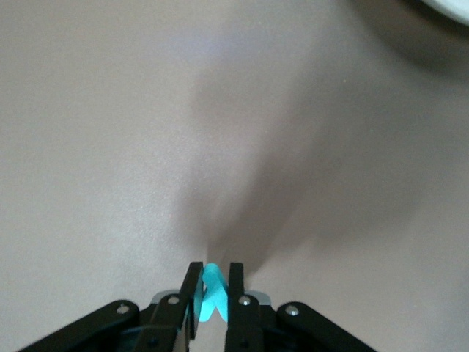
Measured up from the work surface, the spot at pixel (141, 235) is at 0.0 cm.
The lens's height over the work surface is 16.4 cm.
